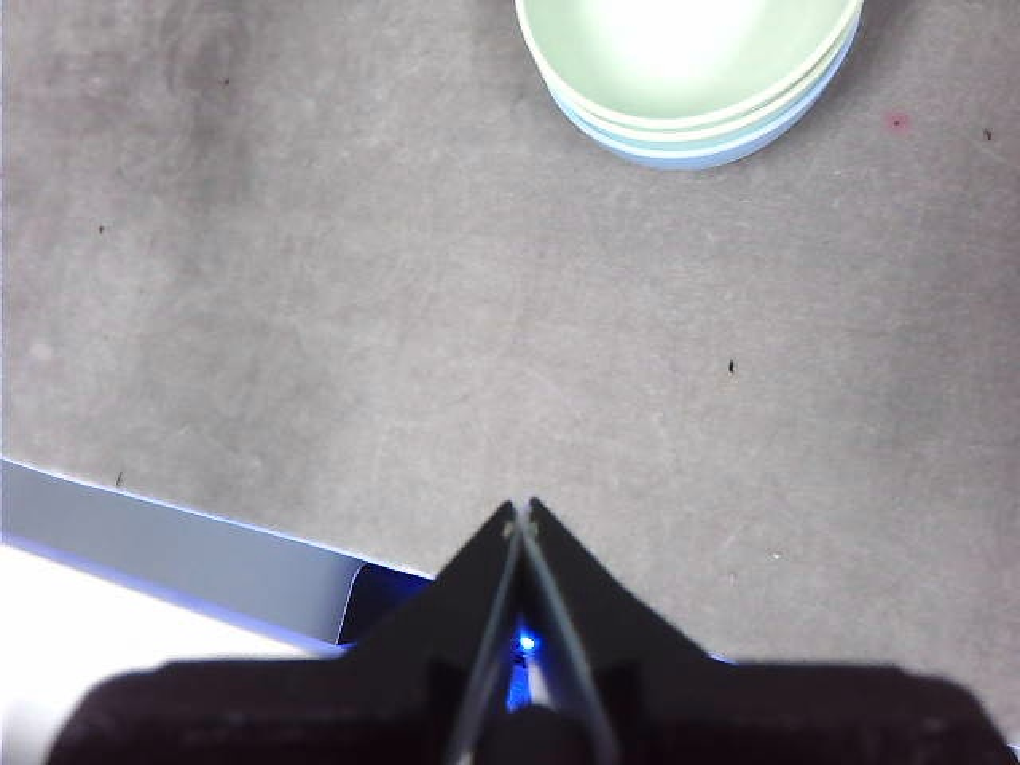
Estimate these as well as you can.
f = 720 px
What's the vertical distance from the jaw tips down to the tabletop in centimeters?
21.2

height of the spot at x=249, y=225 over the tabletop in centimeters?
0.0

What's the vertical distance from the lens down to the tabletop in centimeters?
34.3

